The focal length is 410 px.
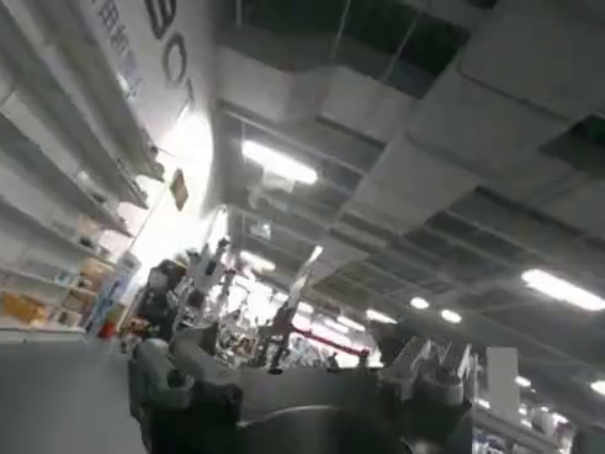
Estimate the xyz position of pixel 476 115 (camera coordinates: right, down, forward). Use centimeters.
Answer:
(160.2, -102.9, 387.6)

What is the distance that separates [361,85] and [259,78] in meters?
1.284

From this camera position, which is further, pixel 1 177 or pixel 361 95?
pixel 361 95

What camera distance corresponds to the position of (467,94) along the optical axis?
370.0 cm

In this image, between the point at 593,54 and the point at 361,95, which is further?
the point at 361,95

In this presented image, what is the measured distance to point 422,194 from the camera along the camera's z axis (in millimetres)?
5637

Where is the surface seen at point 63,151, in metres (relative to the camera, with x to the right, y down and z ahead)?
(-1.577, -0.499, 2.598)

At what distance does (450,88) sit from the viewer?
12.262 feet

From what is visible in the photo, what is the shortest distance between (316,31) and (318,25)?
0.325ft

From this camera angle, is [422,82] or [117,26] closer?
[117,26]

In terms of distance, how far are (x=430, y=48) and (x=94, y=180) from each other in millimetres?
3504

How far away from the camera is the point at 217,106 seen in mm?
6004

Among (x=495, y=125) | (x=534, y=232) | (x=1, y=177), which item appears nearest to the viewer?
(x=1, y=177)

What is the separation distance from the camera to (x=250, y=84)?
530.9 centimetres

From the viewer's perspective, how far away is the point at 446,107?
13.072 feet

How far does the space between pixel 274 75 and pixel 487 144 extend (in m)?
2.510

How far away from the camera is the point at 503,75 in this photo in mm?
3336

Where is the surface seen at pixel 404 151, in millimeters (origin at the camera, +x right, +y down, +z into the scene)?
(1207, -897, 4942)

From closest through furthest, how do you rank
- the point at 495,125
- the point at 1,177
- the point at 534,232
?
the point at 1,177
the point at 495,125
the point at 534,232

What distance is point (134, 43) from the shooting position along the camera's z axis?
3.067m

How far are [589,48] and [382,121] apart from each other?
100.52 inches

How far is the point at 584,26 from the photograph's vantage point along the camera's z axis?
2.724 m

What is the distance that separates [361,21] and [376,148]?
2.039m
